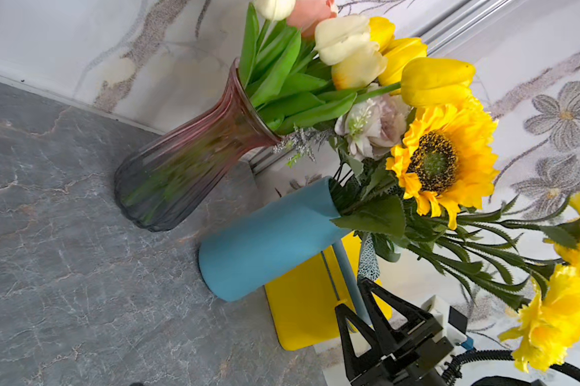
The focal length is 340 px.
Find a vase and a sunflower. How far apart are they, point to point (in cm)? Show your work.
Vase: pixel (169, 174), depth ≈ 37.7 cm
Sunflower: pixel (444, 158), depth ≈ 27.3 cm
Difference in the image plane ≈ 24.9 cm
Depth difference = 37.7 − 27.3 = 10.4 cm
Total distance = √(difference in the image plane² + depth difference²) = √(24.9² + 10.4²) = 27.0 cm
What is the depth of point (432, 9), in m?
0.577
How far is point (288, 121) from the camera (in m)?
0.311
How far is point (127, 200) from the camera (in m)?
0.398
